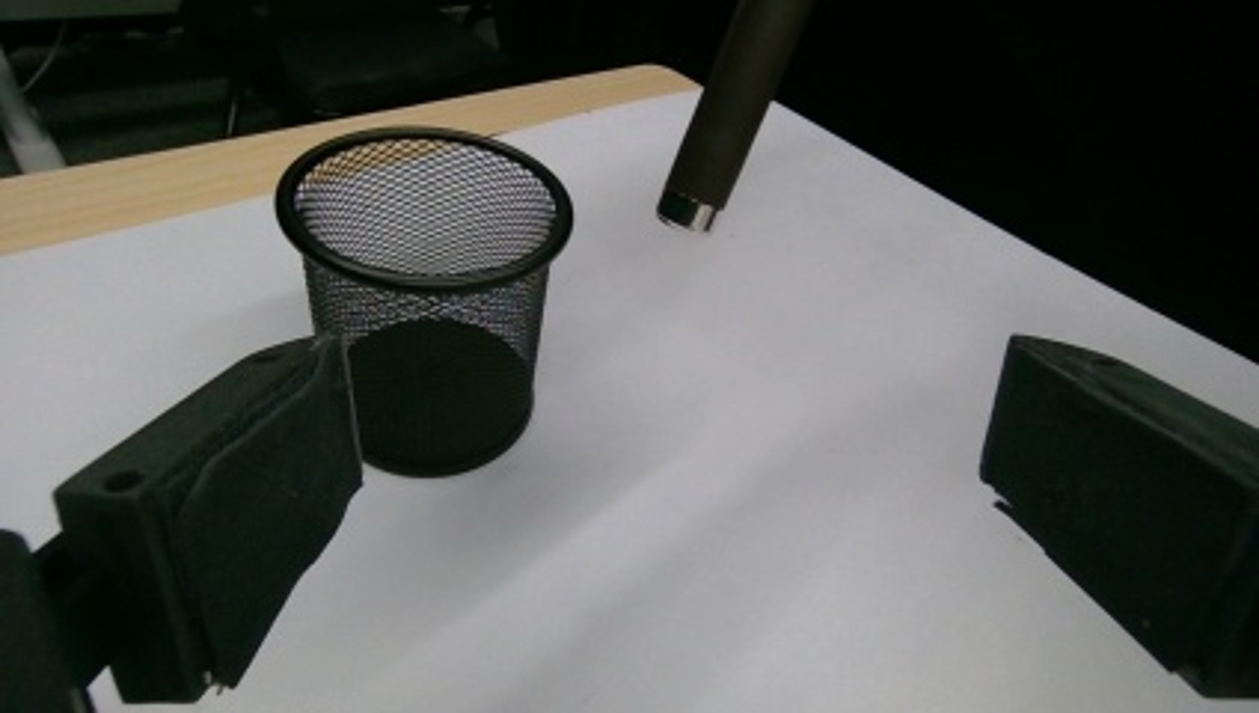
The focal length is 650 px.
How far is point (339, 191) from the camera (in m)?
0.217
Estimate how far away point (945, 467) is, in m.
0.304
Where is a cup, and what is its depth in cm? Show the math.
Location: (423, 212)
Endpoints: (397, 130), (503, 448)
Span in pixels = √((503 − 397)² + (448 − 130)²) = 335 px
Actual span ≈ 12.4 cm
Distance from the camera = focal length × actual span ÷ span in pixels = 650 × 12.4 ÷ 335 = 24.1 cm
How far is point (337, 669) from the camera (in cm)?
19.3
